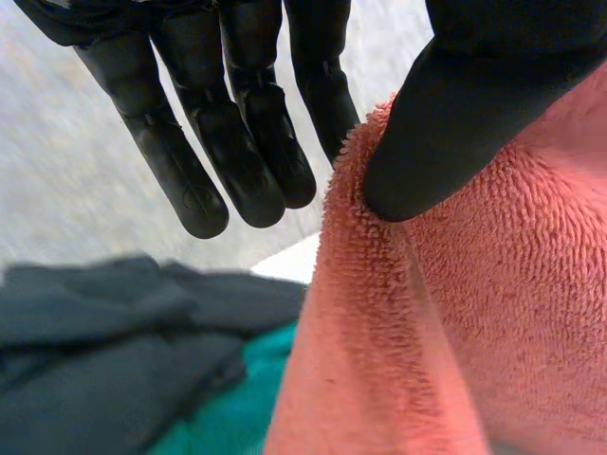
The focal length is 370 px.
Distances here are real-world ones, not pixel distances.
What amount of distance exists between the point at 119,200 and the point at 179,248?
0.124 m

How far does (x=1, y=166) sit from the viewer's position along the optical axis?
0.519 m

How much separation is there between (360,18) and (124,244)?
602 mm

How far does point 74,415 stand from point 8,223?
1.530 ft

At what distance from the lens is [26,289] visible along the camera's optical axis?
23.5 centimetres

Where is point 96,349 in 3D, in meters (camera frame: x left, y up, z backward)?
(0.127, -0.073, -0.226)

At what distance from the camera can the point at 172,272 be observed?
326mm

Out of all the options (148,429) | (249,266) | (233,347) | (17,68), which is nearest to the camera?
(148,429)

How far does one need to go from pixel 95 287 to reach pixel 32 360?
0.058 meters

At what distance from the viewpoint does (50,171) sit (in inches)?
21.45

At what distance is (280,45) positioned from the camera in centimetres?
65.7

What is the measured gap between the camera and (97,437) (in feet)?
0.652

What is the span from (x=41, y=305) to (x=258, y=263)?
48.9 cm

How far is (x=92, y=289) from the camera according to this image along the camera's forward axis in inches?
9.95

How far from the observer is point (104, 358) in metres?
0.223

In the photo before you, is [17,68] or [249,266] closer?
[17,68]

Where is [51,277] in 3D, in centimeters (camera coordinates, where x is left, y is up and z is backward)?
(17.5, -3.2, -25.6)

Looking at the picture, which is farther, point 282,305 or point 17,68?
point 17,68

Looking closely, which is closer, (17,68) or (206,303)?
(206,303)

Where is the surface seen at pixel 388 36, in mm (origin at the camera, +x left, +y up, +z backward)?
(-170, 394, -749)

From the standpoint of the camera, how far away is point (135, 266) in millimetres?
308

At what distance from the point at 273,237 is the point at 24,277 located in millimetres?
483

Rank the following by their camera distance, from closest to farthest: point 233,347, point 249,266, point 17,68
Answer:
point 233,347 < point 17,68 < point 249,266
